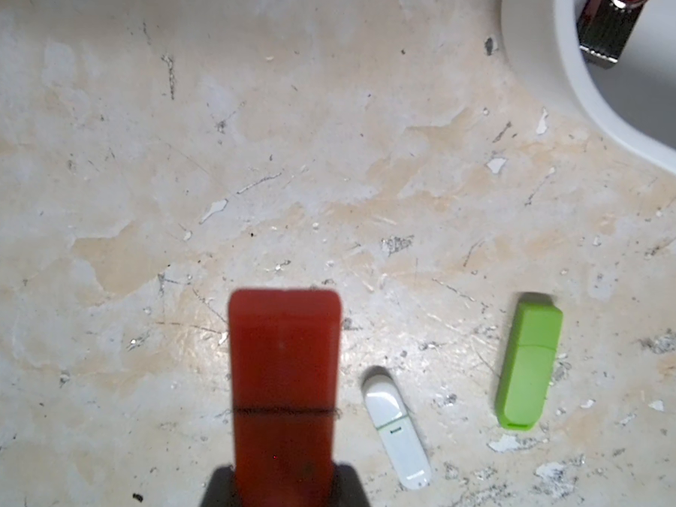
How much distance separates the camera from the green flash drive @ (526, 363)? 9.5 in
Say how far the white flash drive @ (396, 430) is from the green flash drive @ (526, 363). 2.6 in
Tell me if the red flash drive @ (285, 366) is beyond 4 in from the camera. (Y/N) N
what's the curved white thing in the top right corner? It looks like part of a white bin or bowl with something metallic inside.
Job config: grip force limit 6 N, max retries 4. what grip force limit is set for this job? The grip force limit is 6 N.
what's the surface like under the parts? It's a worn cream and beige surface with scuffs and dark chipped marks.
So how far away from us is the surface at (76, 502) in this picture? 9.9 in
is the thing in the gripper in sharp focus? No, it's blurry compared with the surface behind it.
